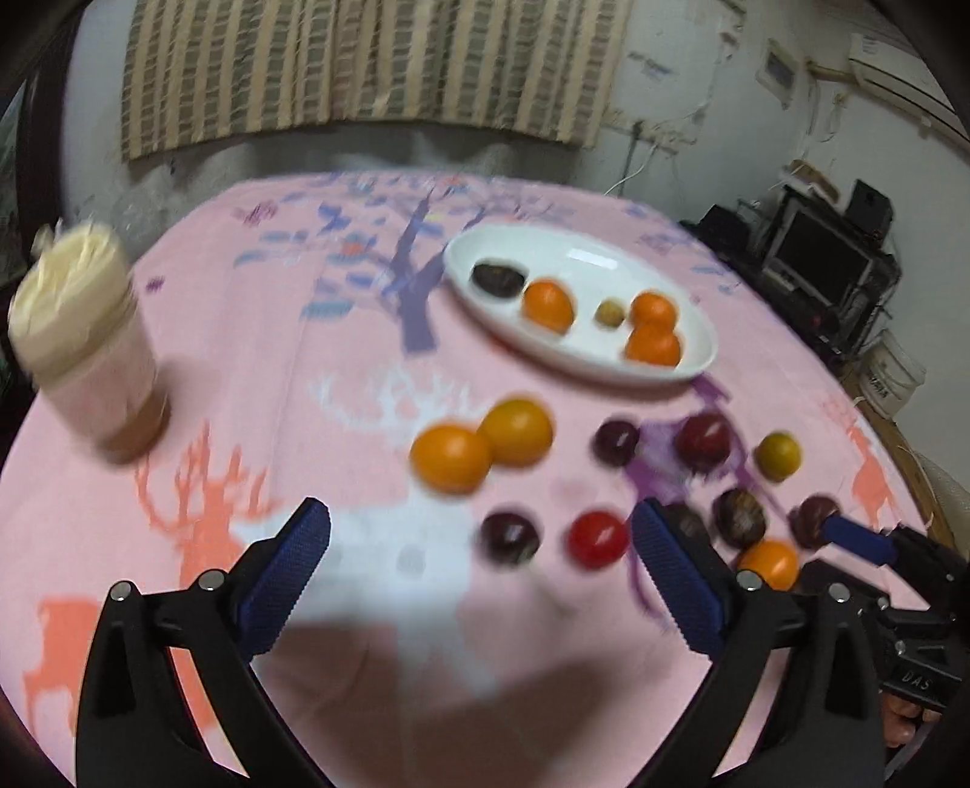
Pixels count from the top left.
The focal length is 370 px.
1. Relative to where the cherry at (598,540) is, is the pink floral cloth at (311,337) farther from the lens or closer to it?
farther
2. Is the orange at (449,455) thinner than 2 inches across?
yes
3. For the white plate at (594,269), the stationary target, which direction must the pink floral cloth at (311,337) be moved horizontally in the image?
right
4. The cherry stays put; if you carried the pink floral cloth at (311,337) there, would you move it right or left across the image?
right
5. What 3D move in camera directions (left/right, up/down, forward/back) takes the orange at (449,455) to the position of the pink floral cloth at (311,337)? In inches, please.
4.0 inches left / 2.6 inches up / 2.9 inches forward
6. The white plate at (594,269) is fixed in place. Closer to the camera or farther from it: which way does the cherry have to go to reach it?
farther
